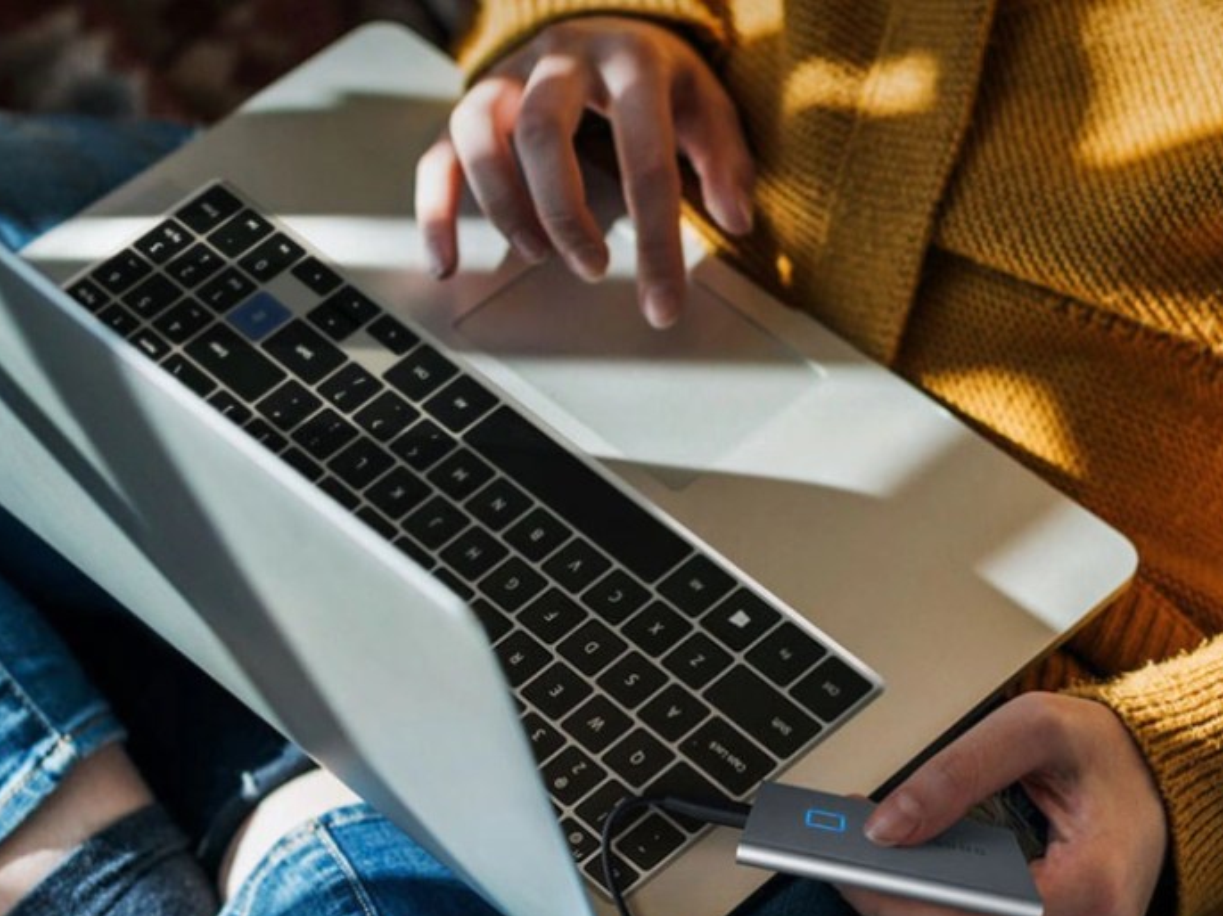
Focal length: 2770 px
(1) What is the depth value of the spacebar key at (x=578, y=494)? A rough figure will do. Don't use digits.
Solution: eighty-six centimetres
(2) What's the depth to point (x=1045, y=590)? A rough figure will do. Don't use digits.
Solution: eighty-five centimetres
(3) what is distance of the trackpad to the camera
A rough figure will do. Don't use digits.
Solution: ninety centimetres
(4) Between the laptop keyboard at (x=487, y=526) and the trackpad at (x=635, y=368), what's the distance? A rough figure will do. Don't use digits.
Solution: eight centimetres
